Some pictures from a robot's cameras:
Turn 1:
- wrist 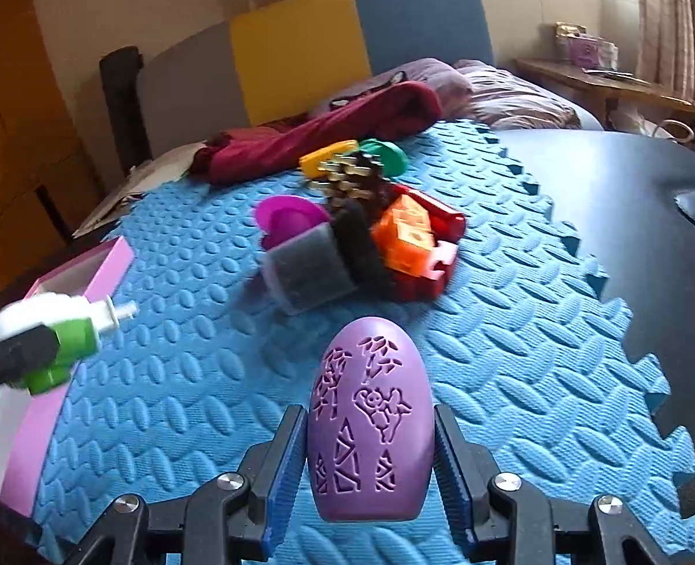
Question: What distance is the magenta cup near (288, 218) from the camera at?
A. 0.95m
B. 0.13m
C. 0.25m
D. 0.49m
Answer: C

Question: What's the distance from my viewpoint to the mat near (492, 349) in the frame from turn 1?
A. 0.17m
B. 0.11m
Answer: A

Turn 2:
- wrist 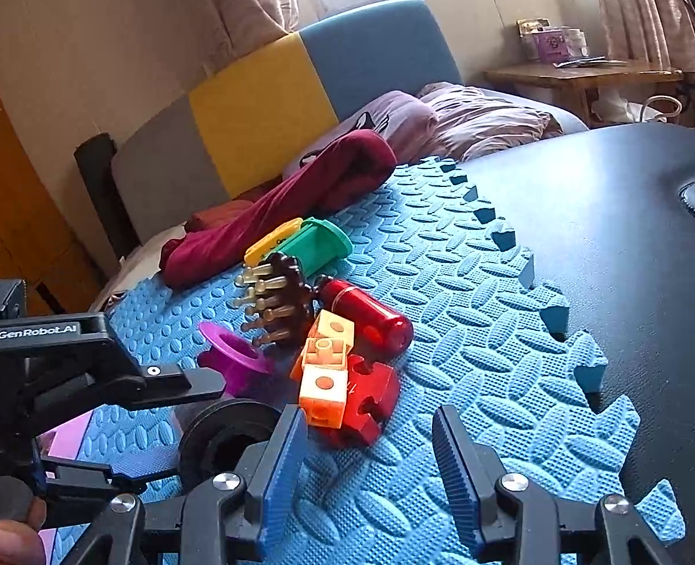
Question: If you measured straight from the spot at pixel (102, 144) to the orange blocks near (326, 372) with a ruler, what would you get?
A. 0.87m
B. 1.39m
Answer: B

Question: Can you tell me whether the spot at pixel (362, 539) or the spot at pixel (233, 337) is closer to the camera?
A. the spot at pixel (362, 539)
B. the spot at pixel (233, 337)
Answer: A

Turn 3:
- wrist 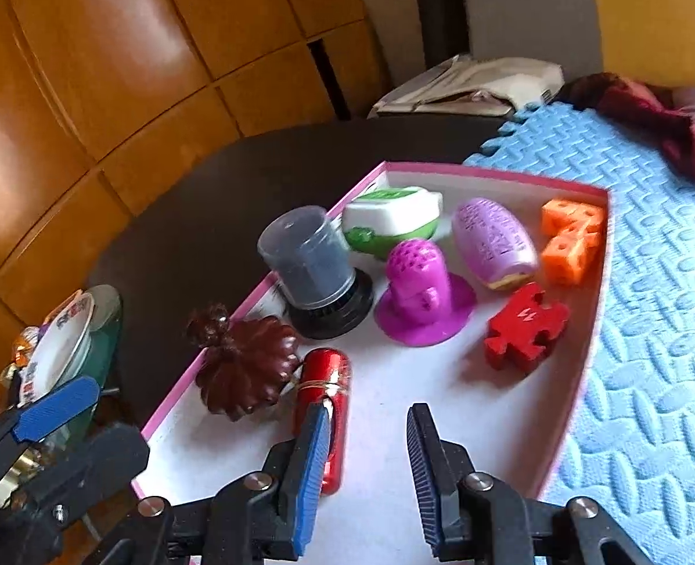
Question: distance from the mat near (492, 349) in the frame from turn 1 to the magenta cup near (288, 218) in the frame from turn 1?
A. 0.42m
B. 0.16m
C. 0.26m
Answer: B

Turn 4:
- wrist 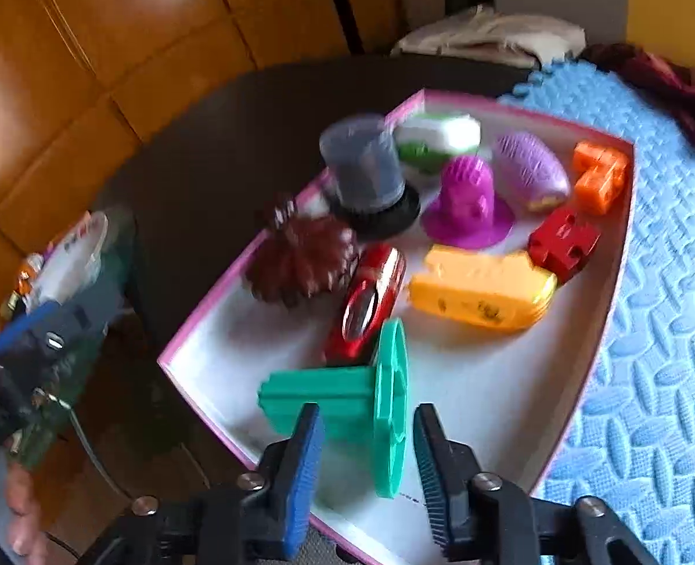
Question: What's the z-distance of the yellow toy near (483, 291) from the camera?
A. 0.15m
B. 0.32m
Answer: A

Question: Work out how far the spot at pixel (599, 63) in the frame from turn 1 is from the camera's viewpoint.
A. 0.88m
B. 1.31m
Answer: A

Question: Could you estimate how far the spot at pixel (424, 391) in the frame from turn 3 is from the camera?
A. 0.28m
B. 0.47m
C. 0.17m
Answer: C

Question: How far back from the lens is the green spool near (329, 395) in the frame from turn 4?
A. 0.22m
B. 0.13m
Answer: B

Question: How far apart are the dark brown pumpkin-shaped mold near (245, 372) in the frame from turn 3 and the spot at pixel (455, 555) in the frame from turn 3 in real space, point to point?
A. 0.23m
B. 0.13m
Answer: B

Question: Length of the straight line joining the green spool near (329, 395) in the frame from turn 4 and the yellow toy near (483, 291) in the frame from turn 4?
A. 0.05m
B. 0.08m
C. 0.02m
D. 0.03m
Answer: B

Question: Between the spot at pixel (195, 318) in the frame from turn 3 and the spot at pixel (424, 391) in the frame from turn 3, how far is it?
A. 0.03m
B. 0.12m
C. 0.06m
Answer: B

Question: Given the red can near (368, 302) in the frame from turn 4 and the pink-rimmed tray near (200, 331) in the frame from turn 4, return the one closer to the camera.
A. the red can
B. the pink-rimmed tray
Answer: A

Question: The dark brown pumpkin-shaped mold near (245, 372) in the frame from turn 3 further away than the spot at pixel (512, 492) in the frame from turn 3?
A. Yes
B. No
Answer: A

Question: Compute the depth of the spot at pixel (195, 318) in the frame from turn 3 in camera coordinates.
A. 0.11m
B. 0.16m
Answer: B

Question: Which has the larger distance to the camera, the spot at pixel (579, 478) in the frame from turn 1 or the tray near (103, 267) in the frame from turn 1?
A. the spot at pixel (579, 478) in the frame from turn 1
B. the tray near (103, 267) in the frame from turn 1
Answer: B

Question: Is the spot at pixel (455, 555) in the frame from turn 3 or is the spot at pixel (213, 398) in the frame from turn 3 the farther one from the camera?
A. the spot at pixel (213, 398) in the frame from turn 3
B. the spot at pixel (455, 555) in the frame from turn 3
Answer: A

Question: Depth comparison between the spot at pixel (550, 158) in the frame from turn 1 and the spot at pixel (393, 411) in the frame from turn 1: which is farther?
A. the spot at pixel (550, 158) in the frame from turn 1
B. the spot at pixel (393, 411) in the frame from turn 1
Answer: A

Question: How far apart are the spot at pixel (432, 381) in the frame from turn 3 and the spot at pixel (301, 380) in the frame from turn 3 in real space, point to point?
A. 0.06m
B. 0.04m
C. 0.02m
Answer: A

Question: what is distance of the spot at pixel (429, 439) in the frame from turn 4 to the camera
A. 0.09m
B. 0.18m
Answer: A

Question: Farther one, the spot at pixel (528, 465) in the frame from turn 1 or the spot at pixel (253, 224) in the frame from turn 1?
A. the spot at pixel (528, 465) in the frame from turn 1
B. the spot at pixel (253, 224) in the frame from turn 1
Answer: B

